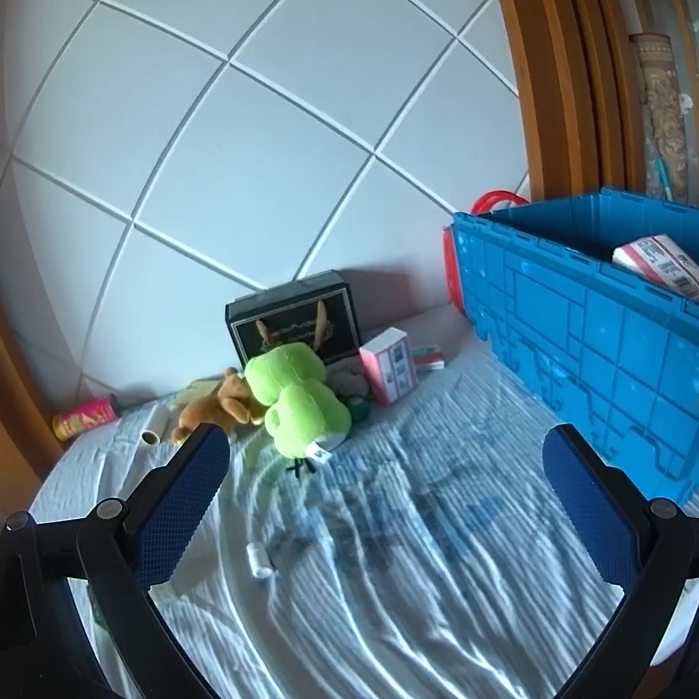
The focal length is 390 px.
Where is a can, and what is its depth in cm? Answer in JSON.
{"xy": [101, 410], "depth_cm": 74.1}
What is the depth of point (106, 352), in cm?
78.3
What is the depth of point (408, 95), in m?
0.855
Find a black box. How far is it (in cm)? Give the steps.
Location: (289, 308)
Edge pixels: (234, 344), (353, 310)
Apparent size = √((353 − 234)² + (344 − 310)²) = 124 px
Real size ≈ 27.3 cm
Depth = focal length × real size ÷ apparent size = 390 × 27.3 ÷ 124 = 85.9 cm
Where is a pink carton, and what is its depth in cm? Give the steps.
Location: (386, 356)
Edge pixels: (380, 334), (396, 399)
Apparent size = √((396 − 380)² + (399 − 334)²) = 67 px
Real size ≈ 12.7 cm
Depth = focal length × real size ÷ apparent size = 390 × 12.7 ÷ 67 = 73.9 cm
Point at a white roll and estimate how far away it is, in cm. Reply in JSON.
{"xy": [261, 568], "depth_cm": 39.6}
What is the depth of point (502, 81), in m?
0.924
